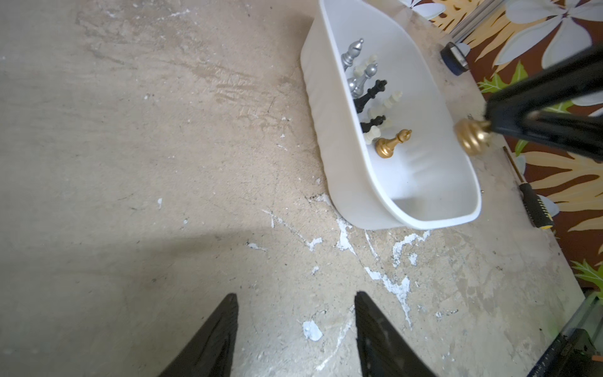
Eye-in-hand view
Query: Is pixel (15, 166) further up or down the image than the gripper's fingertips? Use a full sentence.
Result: Pixel (15, 166) is further up in the image.
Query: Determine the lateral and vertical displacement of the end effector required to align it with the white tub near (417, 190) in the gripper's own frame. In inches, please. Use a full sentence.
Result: The alignment correction needed for the white tub near (417, 190) in the gripper's frame is 5.9 in to the right and 1.5 in down.
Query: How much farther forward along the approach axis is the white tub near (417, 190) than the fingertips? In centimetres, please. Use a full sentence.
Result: Ignoring sideways offset, the white tub near (417, 190) is ahead of the fingertips along the gripper's axis by 17.2 cm.
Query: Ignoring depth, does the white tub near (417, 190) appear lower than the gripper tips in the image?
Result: No.
